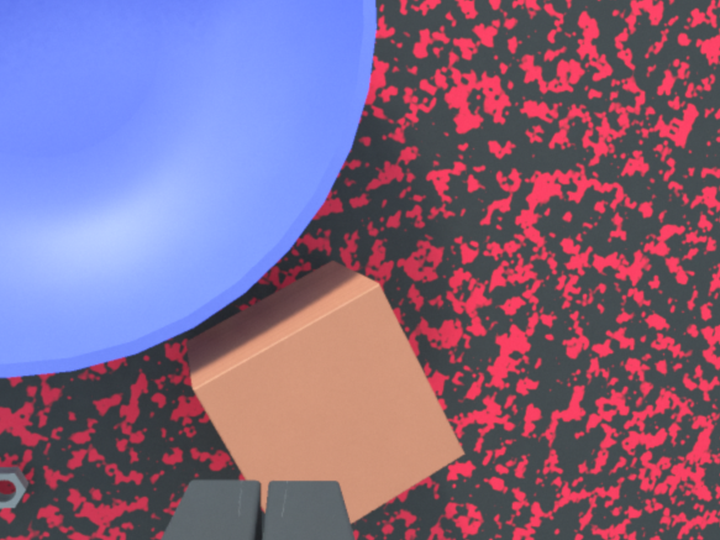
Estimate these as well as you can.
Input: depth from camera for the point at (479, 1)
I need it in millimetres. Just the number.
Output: 217
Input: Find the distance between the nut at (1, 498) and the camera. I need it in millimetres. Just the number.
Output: 196
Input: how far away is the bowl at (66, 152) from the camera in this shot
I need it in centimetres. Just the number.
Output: 18.8
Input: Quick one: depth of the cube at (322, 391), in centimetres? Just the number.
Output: 16.8
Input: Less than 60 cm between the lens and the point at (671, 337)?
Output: Yes
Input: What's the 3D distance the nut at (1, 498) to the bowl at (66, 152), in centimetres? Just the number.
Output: 9.5
